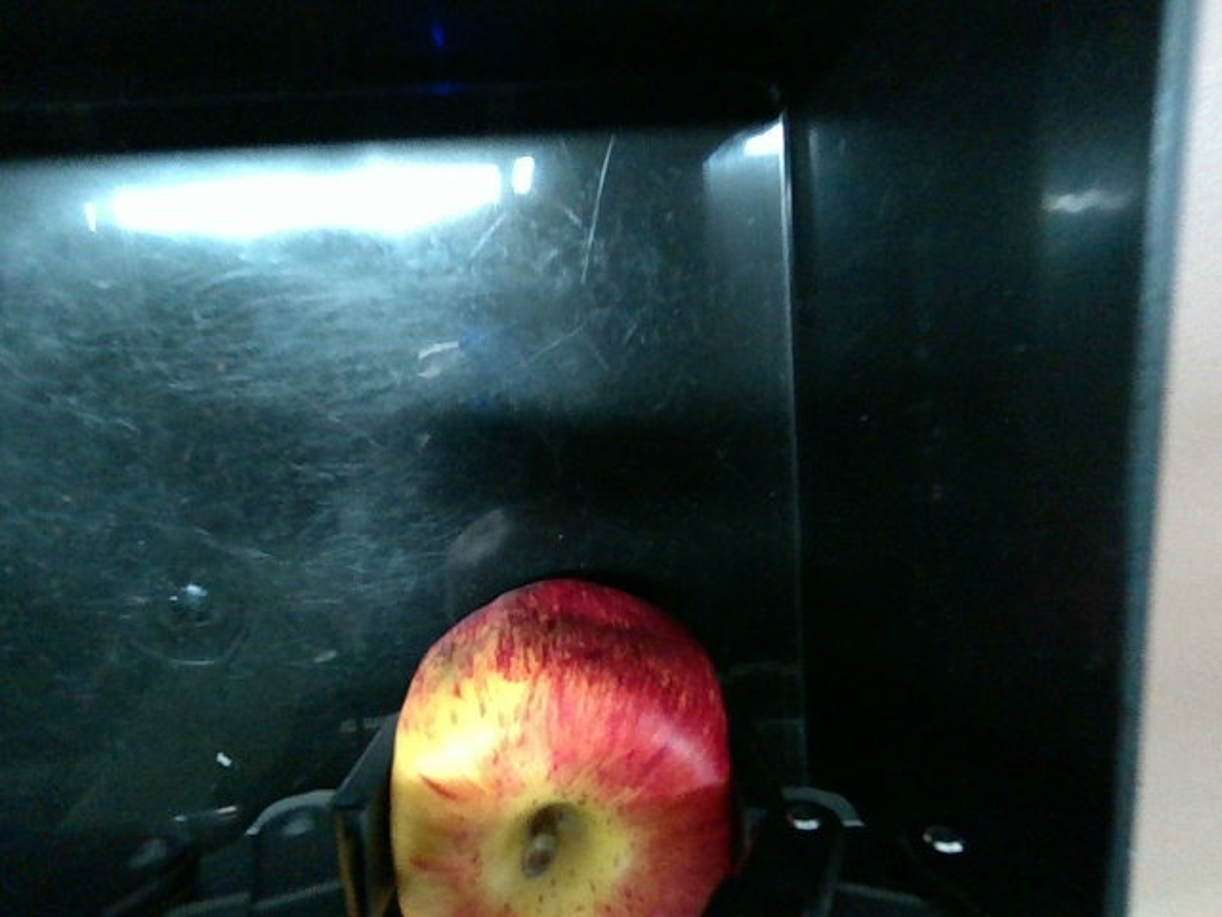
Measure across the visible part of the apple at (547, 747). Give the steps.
Real span ≈ 5.8 cm
Edge pixels: (396, 747), (728, 747)
Apparent span = 728 - 396 = 332 px
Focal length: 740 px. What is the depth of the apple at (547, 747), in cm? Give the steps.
Depth = focal length * real span / apparent span = 740 * 5.8 / 332 = 12.9 cm
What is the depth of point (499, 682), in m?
0.129
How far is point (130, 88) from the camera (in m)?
0.148
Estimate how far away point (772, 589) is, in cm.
19.3
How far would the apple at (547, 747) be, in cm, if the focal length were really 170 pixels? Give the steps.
Depth = focal length * real span / apparent span = 170 * 5.8 / 332 = 3.0 cm
